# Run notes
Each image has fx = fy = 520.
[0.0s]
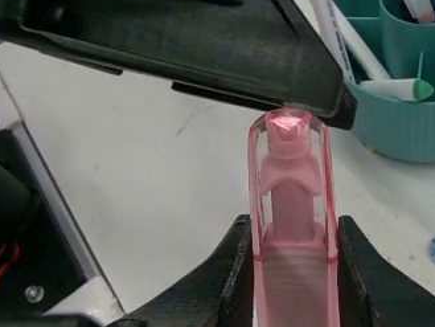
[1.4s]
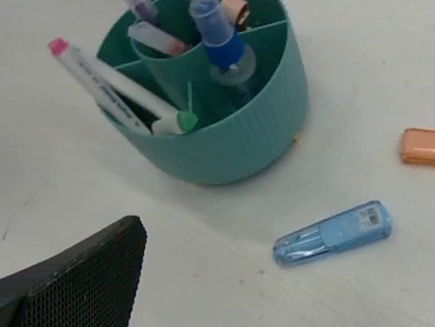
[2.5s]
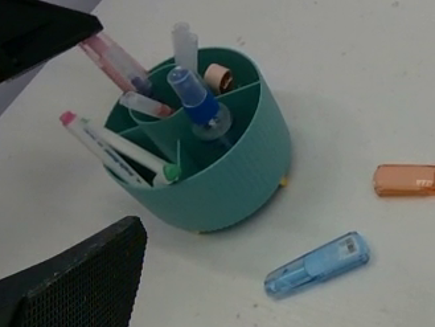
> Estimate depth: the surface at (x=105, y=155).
Its depth is about 42.9 cm.
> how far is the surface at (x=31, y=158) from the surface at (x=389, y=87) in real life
Approximately 42.6 cm.
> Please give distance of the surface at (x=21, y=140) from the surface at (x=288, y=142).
Roughly 38.1 cm.
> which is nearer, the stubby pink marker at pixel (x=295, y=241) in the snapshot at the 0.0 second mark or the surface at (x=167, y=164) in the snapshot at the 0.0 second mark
The stubby pink marker at pixel (x=295, y=241) in the snapshot at the 0.0 second mark is nearer the lens.
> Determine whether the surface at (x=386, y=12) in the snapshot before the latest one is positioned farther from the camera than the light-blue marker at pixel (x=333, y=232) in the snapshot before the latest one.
yes
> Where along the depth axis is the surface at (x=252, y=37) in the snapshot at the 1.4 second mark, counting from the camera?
It's about 36.9 cm away.
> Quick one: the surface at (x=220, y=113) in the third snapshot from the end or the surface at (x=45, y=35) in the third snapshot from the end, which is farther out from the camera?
The surface at (x=220, y=113) in the third snapshot from the end is further away.
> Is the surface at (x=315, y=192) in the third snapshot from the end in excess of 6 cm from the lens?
yes
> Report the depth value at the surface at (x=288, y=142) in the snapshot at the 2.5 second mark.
I'd say 45.5 cm.
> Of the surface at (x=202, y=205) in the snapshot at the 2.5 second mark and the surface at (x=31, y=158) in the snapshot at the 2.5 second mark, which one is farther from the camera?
The surface at (x=31, y=158) in the snapshot at the 2.5 second mark.
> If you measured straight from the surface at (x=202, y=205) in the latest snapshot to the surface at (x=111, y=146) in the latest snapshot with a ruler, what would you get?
The distance is about 9.4 cm.
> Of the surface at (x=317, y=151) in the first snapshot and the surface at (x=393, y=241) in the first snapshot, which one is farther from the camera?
The surface at (x=393, y=241) in the first snapshot, by depth.
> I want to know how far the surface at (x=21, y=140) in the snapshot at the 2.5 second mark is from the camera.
68.7 cm from the camera.
